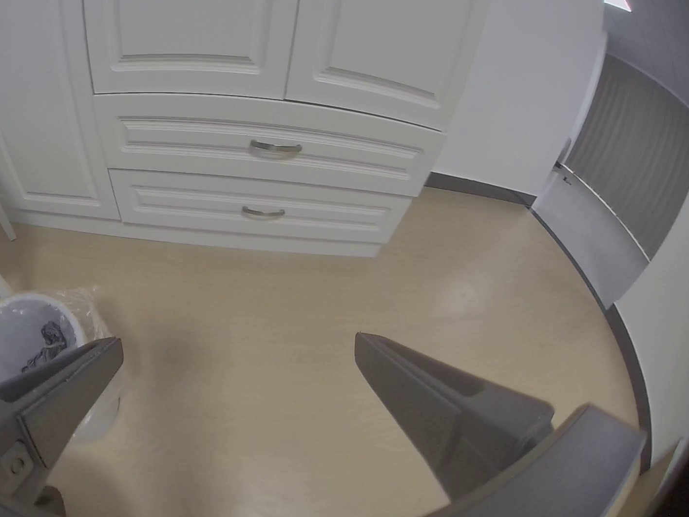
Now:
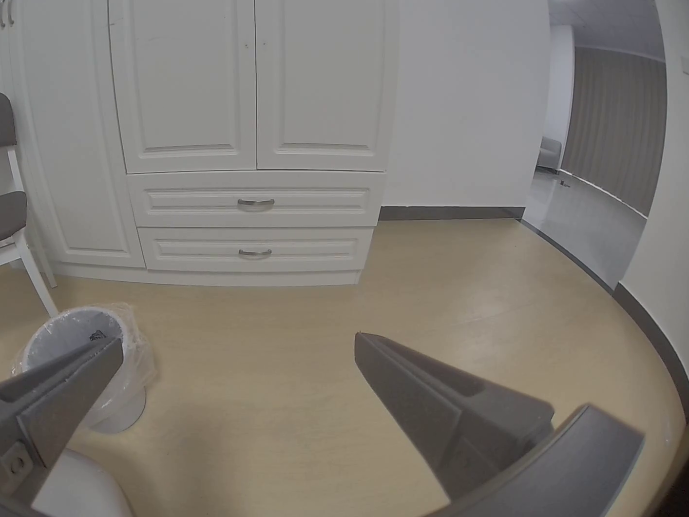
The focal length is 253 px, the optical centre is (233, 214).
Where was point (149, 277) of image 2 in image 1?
[126, 230]
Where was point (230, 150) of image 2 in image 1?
[248, 67]
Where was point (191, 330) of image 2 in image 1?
[175, 305]
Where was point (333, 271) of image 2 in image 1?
[352, 241]
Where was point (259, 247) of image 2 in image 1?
[269, 206]
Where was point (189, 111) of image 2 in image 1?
[192, 2]
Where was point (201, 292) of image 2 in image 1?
[189, 252]
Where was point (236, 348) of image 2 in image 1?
[232, 333]
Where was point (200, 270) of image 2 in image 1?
[190, 226]
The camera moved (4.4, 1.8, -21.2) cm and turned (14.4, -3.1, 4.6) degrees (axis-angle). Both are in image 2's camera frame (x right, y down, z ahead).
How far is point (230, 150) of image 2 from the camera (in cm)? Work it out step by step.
Match in image 1: (248, 67)
Lens distortion: too large to triangulate
Depth by eye ≈ 70.1 cm
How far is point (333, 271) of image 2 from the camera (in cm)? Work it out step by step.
Match in image 1: (352, 241)
Lens distortion: too large to triangulate
Depth by eye ≈ 86.2 cm
